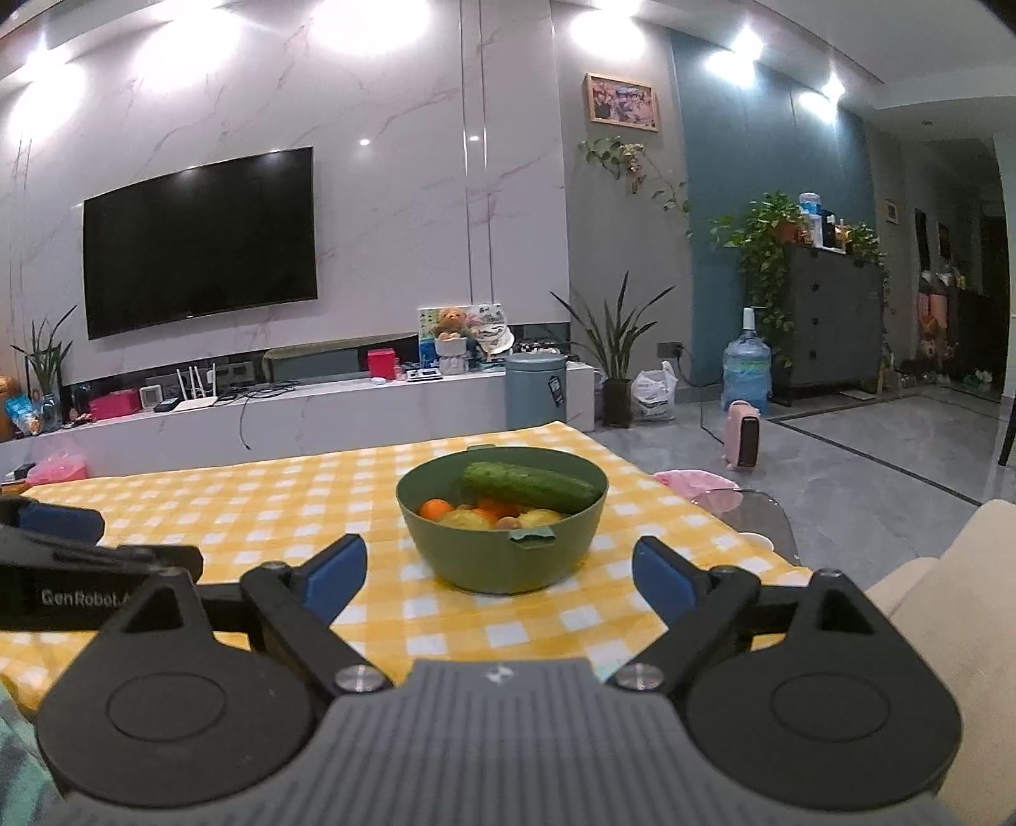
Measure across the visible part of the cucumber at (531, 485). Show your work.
Actual size ≈ 3.4 cm
Edge pixels: (528, 506), (535, 468)
Apparent size = √((535 − 528)² + (506 − 468)²) = 39 px
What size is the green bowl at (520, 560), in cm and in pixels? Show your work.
Actual size ≈ 15.5 cm
Edge pixels: (403, 516), (597, 524)
Apparent size = √((597 − 403)² + (524 − 516)²) = 194 px
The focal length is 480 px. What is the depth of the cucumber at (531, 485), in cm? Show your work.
Distance = focal length × actual size / apparent size = 480 × 3.4 / 39 = 41.8 cm
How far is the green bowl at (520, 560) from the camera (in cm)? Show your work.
Distance = focal length × actual size / apparent size = 480 × 15.5 / 194 = 38.4 cm
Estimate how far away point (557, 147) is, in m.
2.02
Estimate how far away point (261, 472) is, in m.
0.69
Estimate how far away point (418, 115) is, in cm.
181.6
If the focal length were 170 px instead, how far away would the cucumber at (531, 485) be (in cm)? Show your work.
Distance = focal length × actual size / apparent size = 170 × 3.4 / 39 = 14.8 cm
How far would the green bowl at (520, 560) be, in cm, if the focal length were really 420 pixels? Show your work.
Distance = focal length × actual size / apparent size = 420 × 15.5 / 194 = 33.6 cm
